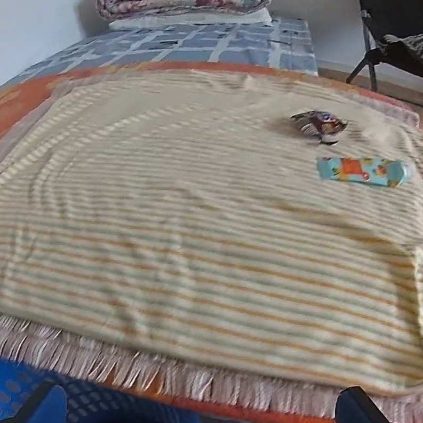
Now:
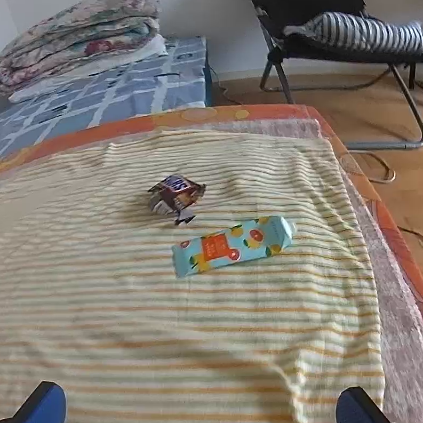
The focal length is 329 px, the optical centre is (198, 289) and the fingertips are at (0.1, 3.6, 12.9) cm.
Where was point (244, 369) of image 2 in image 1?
[380, 246]
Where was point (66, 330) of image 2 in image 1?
[226, 188]
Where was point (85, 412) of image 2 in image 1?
[250, 247]
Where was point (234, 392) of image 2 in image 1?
[372, 259]
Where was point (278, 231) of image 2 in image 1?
[398, 171]
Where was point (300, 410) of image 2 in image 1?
[416, 284]
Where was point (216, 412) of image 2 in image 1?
[361, 269]
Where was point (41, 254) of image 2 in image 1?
[193, 133]
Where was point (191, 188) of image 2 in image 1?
[336, 122]
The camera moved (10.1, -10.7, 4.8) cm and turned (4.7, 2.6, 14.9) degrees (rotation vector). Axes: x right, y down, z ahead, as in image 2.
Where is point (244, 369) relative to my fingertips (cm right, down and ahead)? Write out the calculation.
Same point in image 1: (380, 246)
Lens distortion: too large to triangulate
Estimated depth: about 21.3 cm
Right of the camera: about 3.1 cm
Down from the camera: about 5.4 cm
Offset = (right, down, depth) - fingertips = (3.1, 5.4, 21.3) - (0.1, 3.6, 12.9) = (3.0, 1.8, 8.4) cm
If I closed now, would that point be between the fingertips? no
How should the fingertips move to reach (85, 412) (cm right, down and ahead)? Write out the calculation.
Same point in image 1: (250, 247)
Lens distortion: too large to triangulate
Estimated depth: about 21.3 cm
Right of the camera: about -8.0 cm
Down from the camera: about 8.8 cm
Offset = (right, down, depth) - fingertips = (-8.0, 8.8, 21.3) - (0.1, 3.6, 12.9) = (-8.1, 5.2, 8.4) cm
If I closed now, would that point be between the fingertips? no
